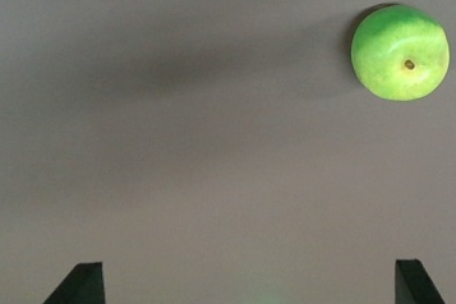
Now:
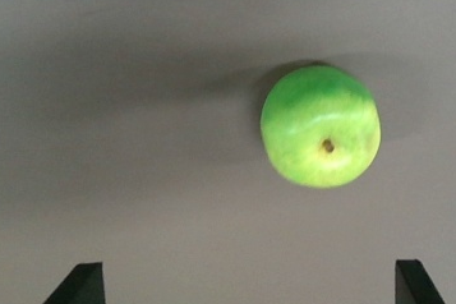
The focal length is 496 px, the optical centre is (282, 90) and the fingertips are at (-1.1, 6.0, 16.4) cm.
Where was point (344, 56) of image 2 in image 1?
out of view
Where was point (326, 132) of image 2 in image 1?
[408, 52]
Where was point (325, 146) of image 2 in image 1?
[406, 64]
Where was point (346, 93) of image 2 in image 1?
[421, 21]
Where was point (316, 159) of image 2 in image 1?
[400, 75]
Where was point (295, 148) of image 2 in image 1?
[385, 67]
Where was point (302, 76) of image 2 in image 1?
[383, 12]
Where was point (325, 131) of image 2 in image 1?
[407, 51]
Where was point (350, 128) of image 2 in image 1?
[427, 47]
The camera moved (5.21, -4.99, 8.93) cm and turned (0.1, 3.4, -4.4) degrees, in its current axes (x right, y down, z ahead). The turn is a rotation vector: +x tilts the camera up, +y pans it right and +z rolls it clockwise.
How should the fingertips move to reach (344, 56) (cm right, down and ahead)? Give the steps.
In image 1: out of view, so can't triangulate
Estimated depth ~ 36.1 cm
Right of the camera = (x - centre x) * depth / focal length = (344 - 282) * 36.1 / 496 = 4.5 cm
Down from the camera = (y - centre y) * depth / focal length = (56 - 90) * 36.1 / 496 = -2.5 cm
Offset = (right, down, depth) - fingertips = (4.5, -2.5, 36.1) - (-1.1, 6.0, 16.4) = (5.6, -8.5, 19.7) cm
Would closing now pinch that exact spot? no
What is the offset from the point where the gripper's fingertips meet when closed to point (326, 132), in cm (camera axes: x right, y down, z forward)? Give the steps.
In image 1: (408, 52)
Lens distortion: small
Without the rotation = (408, 52) rotated by (-0.1, -3.4, 4.4) degrees = (380, 62)
Disparity in y = 62 - 132 = -70 px
Pixels from centre = 62 - 90 = -28 px
Depth = (focal length * move down - pixels from centre * move ahead) / disparity = (496 * (-4.99) - (-28) * 8.93) / (-70) = (-2475.04 - (-250.04)) / (-70) = -2225 / (-70) = 31.8 cm
Right of the camera = (x - centre x) * depth / focal length = (326 - 282) * 31.8 / 496 = 2.8 cm
Down from the camera = (y - centre y) * depth / focal length = (132 - 90) * 31.8 / 496 = 2.7 cm
Offset = (right, down, depth) - fingertips = (2.8, 2.7, 31.8) - (-1.1, 6.0, 16.4) = (3.9, -3.3, 15.4) cm
Would closing now pinch that exact spot? no
